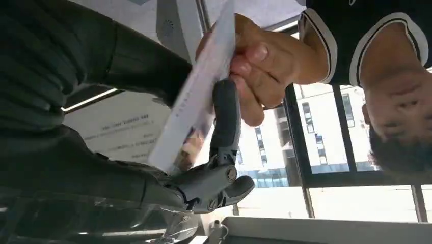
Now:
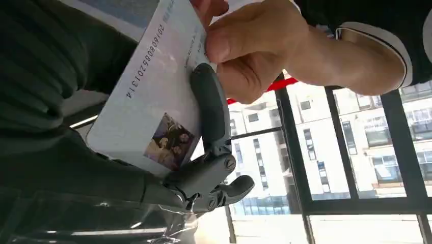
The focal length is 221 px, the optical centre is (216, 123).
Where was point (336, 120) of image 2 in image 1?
[338, 94]
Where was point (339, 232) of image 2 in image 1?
[335, 201]
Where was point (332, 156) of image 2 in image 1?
[331, 129]
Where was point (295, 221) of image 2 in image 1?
[295, 193]
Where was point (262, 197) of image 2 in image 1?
[261, 171]
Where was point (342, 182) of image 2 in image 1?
[339, 154]
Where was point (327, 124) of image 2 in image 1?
[329, 99]
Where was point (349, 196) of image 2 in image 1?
[347, 169]
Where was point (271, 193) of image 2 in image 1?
[270, 167]
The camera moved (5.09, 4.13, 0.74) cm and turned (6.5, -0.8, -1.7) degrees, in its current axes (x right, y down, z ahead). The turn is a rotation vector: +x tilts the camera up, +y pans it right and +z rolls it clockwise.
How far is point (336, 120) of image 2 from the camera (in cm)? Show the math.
Same point in image 1: (338, 94)
Lens distortion: small
Corrected for the turn = (338, 94) rotated by (-6.5, 0.8, 1.7) degrees = (342, 123)
Parallax in x = 342 - 336 = 6 px, too small to triangulate
Depth ~ 313.7 cm
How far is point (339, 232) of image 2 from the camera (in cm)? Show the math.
Same point in image 1: (335, 201)
Lens distortion: small
Corrected for the turn = (335, 201) rotated by (-6.5, 0.8, 1.7) degrees = (342, 235)
Parallax in x = 342 - 339 = 3 px, too small to triangulate
Depth ~ 320.7 cm
